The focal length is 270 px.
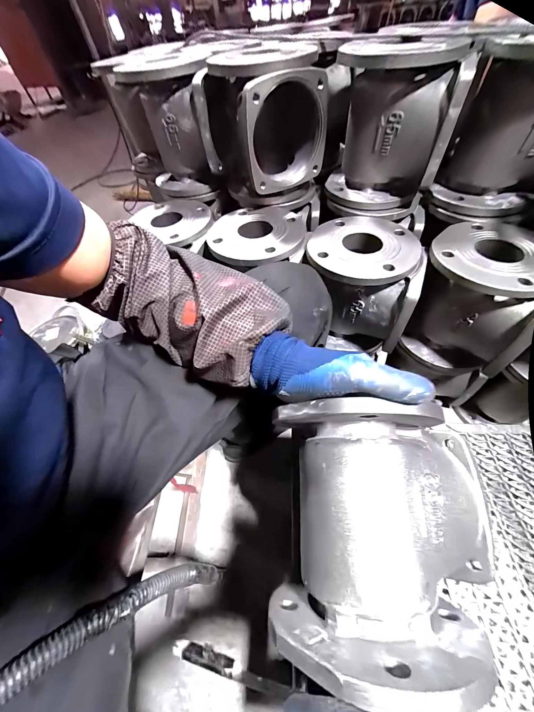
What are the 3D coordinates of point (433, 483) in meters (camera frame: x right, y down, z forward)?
(0.157, 0.121, 0.250)

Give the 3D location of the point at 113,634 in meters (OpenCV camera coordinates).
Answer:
(-0.142, 0.258, 0.245)

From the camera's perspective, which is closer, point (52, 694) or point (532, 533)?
point (52, 694)

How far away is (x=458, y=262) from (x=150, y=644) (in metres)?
0.80

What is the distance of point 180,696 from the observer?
430mm

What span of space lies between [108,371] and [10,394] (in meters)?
0.15

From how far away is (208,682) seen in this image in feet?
1.41

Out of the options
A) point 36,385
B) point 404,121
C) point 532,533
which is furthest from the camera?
point 404,121

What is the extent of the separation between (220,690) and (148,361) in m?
0.54

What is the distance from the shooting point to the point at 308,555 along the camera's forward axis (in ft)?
0.81

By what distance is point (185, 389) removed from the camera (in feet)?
0.98

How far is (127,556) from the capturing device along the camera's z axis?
33.6 cm

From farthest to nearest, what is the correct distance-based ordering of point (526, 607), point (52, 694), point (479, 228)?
point (479, 228), point (526, 607), point (52, 694)

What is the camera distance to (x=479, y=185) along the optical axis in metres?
0.45

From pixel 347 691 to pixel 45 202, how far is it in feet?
1.23

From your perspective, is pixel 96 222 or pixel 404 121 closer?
pixel 96 222

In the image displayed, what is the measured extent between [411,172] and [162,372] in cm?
52.5

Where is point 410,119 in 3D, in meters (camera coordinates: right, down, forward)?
(0.211, -0.349, 0.391)

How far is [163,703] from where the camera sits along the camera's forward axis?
430mm

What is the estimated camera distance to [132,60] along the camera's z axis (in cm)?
63.4

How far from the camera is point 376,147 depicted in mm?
444

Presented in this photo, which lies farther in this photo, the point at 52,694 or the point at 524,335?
the point at 524,335

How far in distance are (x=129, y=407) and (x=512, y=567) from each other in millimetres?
513
